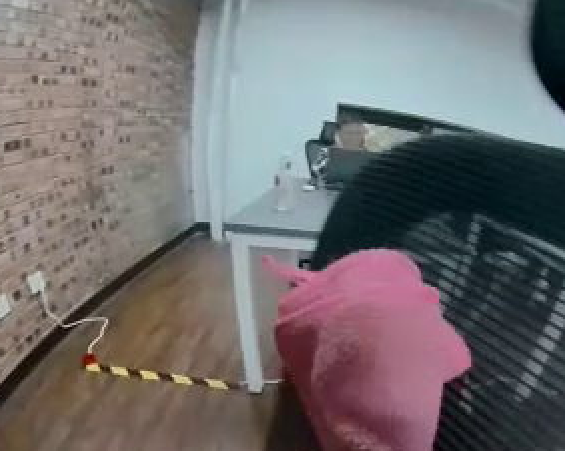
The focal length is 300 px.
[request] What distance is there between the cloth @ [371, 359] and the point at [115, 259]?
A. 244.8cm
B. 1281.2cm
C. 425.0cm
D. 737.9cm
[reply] A
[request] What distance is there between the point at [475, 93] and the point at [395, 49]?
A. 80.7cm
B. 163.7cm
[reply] A
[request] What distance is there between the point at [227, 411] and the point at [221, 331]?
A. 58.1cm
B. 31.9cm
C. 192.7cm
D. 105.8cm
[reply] A
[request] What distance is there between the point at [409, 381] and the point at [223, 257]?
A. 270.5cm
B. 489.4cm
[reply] A
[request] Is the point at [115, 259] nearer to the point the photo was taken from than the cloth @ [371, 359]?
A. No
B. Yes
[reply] A
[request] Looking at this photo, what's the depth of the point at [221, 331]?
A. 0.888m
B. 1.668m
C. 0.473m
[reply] B
